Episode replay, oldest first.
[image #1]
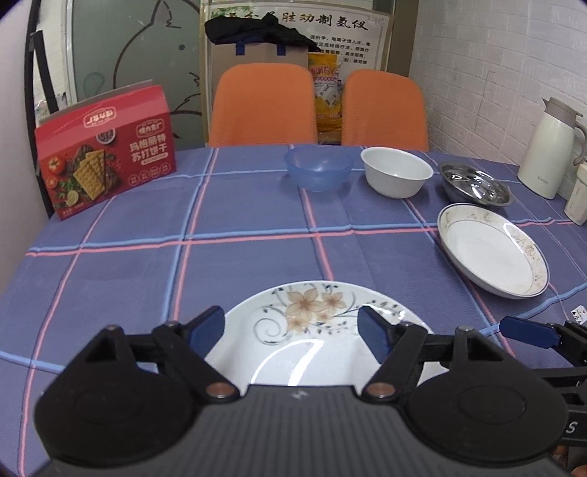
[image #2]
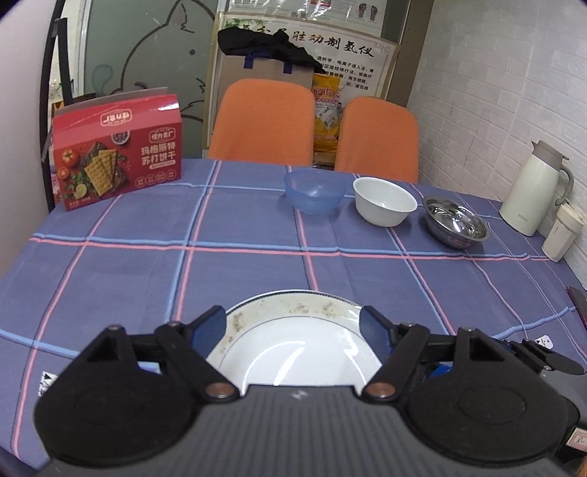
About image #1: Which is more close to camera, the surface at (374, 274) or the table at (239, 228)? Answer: The surface at (374, 274).
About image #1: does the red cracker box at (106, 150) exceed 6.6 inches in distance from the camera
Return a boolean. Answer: True
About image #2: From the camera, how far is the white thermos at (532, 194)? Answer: About 20.4 inches.
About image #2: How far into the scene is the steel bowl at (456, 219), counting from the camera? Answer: About 18.5 inches.
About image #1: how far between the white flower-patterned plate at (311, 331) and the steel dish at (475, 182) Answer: About 15.9 inches.
